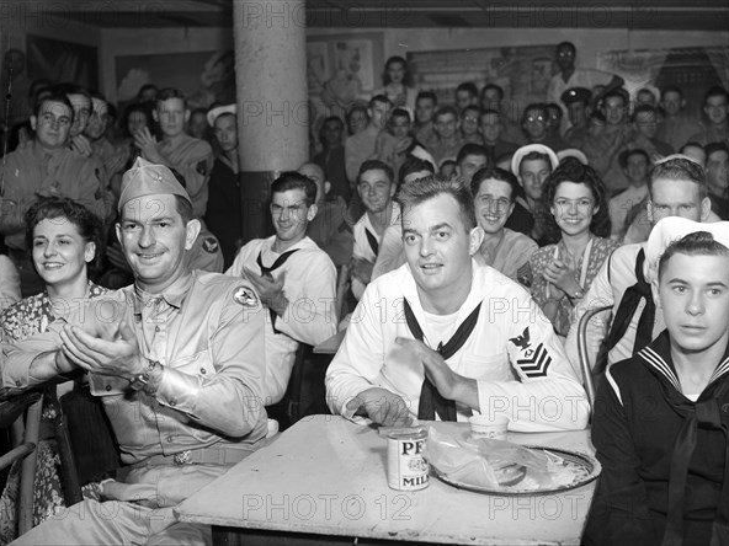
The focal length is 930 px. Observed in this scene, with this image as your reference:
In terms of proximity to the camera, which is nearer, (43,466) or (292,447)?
(292,447)

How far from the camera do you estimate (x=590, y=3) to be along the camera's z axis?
9495 millimetres

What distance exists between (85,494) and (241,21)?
14.6ft

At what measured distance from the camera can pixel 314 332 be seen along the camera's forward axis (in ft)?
14.1

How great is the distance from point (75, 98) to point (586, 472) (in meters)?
5.34

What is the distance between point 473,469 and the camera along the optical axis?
2.04m

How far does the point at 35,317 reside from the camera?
3.56m

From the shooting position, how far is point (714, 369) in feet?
7.62

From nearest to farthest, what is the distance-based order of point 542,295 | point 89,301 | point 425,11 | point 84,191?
1. point 89,301
2. point 542,295
3. point 84,191
4. point 425,11

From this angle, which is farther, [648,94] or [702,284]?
[648,94]

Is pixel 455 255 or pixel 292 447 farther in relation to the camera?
pixel 455 255

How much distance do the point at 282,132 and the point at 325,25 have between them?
4669 mm

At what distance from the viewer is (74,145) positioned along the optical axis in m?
6.36

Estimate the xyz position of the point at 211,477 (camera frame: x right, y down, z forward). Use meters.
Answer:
(-0.44, 0.59, 2.68)

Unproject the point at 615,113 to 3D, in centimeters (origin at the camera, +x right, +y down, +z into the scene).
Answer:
(207, -132, 769)

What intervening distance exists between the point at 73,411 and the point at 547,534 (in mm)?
1495

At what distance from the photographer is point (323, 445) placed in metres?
2.38

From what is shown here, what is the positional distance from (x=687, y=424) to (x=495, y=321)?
854 millimetres

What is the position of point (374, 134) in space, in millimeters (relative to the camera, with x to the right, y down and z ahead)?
(89, -1182, 7934)

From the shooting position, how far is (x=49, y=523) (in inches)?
97.5

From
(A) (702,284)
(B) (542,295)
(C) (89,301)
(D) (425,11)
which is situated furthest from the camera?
(D) (425,11)

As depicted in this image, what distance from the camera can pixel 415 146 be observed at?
747cm

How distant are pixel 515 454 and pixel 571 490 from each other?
0.14 m
